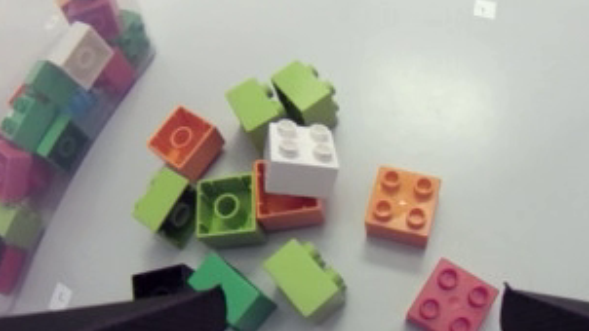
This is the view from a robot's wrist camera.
How far away from the viewer does the white brick at pixel (299, 147) sit? Roughly is fine. Use a full sentence. Answer: The camera sees the white brick at pixel (299, 147) at a depth of 0.20m.
Set the gripper width for the white brick at pixel (299, 147): how wide is it? Roughly is fine. Use a full sentence. Answer: The true width of the white brick at pixel (299, 147) is 0.03m.
